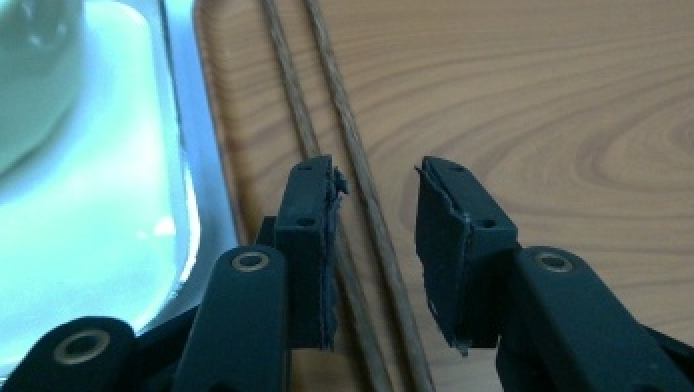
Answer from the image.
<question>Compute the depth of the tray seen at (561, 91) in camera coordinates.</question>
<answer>About 0.175 metres.</answer>
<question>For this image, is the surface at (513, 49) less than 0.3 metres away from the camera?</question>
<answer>Yes.</answer>
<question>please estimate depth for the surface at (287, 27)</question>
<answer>About 0.172 metres.</answer>
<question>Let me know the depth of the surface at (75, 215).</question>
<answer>About 0.132 metres.</answer>
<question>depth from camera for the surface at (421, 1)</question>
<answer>About 0.187 metres.</answer>
